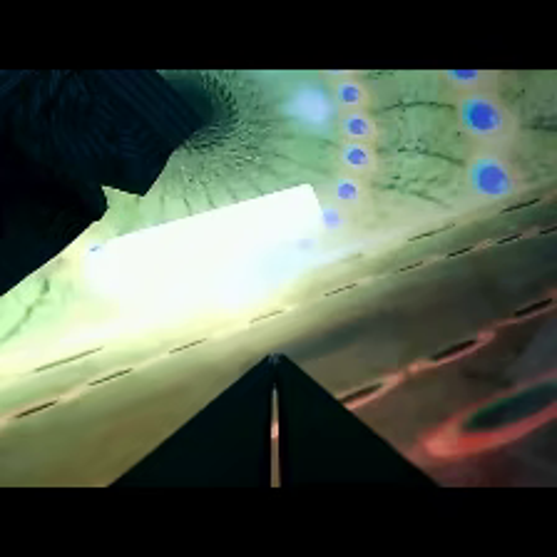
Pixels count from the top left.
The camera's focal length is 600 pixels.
Distance from the surface at (x=331, y=120) to the surface at (x=230, y=359), in meters? Tell me briefly.
I'd say 0.280 m.
From the camera's point of view, which is nearer: the surface at (x=23, y=230) or the surface at (x=401, y=222)? Tell me briefly.
It's the surface at (x=23, y=230).
Guess how far the surface at (x=180, y=190) is from the lens. (in meters) Tell me briefly.
0.564 m, roughly.
Relative to the camera, is the surface at (x=331, y=120) nearer than the surface at (x=230, y=359)?
no
